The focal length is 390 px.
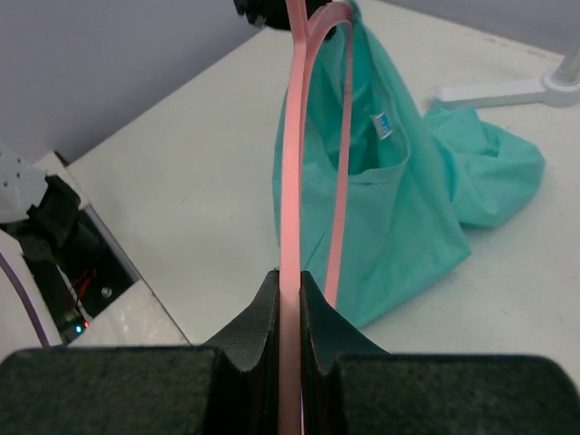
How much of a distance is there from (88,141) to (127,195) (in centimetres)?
22.3

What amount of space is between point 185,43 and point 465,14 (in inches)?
21.79

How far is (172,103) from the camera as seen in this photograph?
0.772 m

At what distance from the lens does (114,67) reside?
0.739 metres

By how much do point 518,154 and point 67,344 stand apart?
62.1 centimetres

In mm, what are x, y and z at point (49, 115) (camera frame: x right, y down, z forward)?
(-440, -187, 712)

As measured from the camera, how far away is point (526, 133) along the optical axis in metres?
0.539

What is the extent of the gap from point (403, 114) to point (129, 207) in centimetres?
45.3

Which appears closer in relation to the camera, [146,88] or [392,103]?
[392,103]

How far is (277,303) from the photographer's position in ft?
0.364

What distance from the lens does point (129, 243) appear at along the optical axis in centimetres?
58.6

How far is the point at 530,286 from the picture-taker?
16.60 inches

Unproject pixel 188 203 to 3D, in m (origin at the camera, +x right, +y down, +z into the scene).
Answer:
(-0.158, -0.022, 0.607)

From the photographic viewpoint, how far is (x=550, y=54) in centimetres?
61.7

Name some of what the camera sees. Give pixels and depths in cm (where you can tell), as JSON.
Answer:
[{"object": "t-shirt", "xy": [396, 207]}, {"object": "stand", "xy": [523, 90], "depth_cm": 55.9}]

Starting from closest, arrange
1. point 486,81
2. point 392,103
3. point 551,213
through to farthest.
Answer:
point 392,103
point 551,213
point 486,81

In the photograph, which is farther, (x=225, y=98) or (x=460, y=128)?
(x=225, y=98)

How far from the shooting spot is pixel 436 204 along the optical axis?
40.7 centimetres
